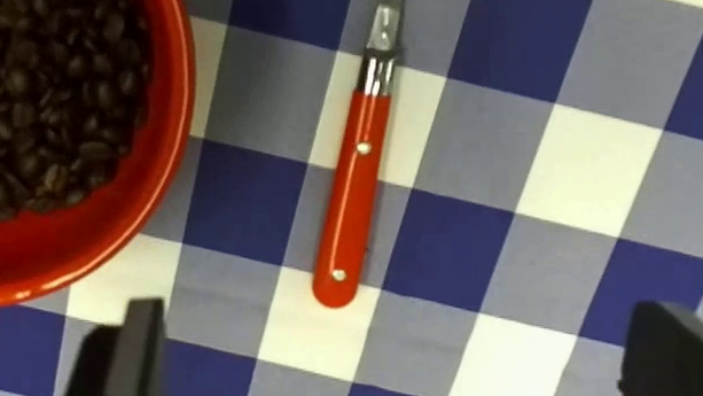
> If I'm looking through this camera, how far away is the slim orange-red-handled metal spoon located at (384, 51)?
30.2cm
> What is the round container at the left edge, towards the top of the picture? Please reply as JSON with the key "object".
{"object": "bowl"}
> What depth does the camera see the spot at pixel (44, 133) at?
28.3cm
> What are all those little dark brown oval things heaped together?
Coffee beans
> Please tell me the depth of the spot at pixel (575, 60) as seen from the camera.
31.4cm
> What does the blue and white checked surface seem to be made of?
It seems to be made of woven fabric, like a tablecloth.
